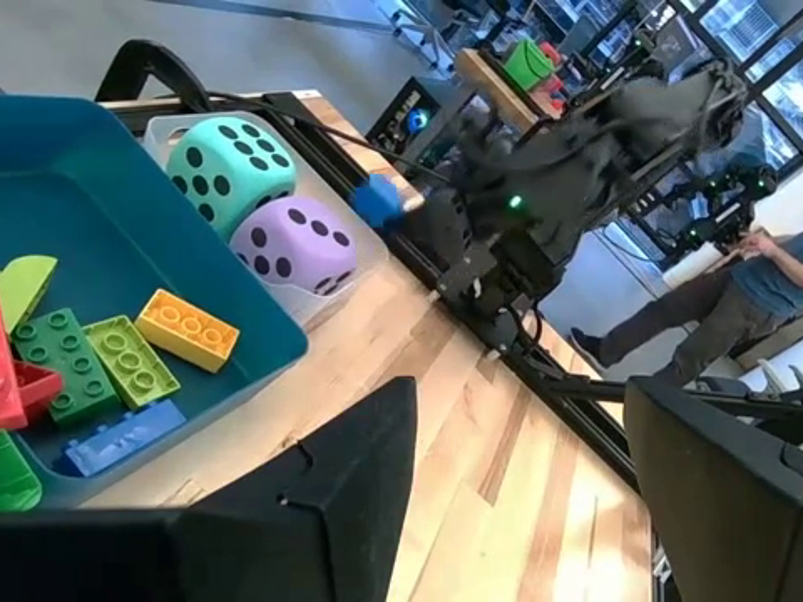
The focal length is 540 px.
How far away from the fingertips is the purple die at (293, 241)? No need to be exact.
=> 38cm
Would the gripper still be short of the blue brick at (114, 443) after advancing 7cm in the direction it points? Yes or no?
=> yes
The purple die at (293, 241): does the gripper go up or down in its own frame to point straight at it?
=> down
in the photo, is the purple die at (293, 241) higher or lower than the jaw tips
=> higher
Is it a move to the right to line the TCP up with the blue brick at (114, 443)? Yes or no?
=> no
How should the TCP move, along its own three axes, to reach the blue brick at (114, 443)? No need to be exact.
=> 21cm to the left, 12cm down and 16cm forward
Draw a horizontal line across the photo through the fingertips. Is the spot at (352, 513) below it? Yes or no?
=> yes
